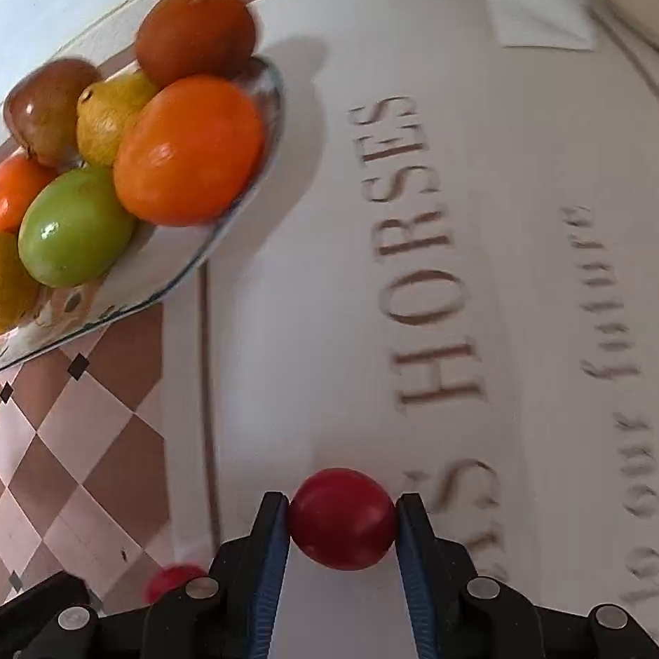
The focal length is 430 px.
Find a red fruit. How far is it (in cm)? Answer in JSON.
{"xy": [341, 514], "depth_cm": 11.4}
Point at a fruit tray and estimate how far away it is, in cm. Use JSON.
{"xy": [162, 255], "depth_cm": 17.5}
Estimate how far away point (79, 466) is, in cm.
18.8
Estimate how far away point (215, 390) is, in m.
0.168
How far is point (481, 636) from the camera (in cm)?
6.9
